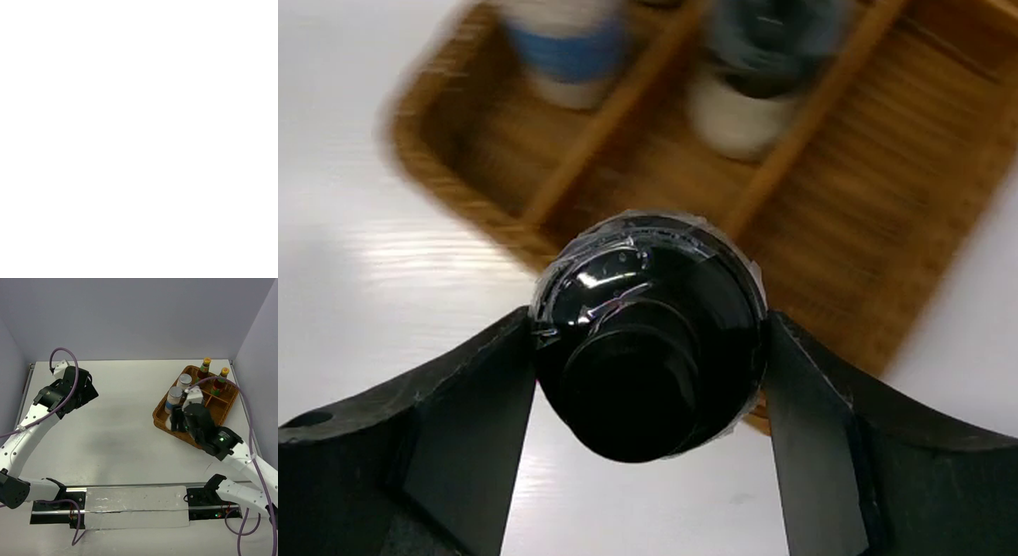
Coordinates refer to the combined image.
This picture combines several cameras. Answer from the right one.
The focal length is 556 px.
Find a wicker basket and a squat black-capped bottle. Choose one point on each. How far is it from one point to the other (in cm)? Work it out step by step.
Wicker basket: pixel (885, 144), depth ~ 34.9 cm
Squat black-capped bottle: pixel (648, 331), depth ~ 10.8 cm
Difference in the image plane ~ 16.3 cm
Depth difference = 34.9 - 10.8 = 24.1 cm
Total distance = sqrt(difference in the image plane**2 + depth difference**2) = sqrt(16.3**2 + 24.1**2) = 29.1 cm
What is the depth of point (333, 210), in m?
0.344
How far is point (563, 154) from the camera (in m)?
0.345
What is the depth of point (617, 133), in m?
0.312
